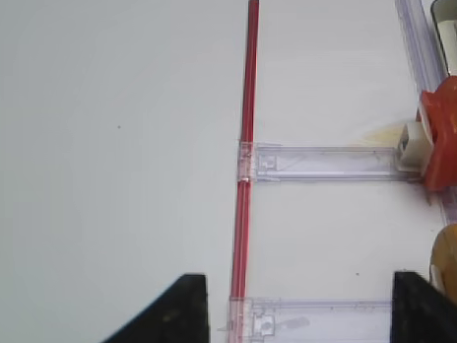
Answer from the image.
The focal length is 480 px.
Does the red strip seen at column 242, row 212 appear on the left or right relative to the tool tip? left
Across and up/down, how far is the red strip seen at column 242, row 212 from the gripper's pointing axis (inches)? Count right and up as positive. (-2, -3)
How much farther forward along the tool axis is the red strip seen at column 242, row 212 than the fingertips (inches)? 10
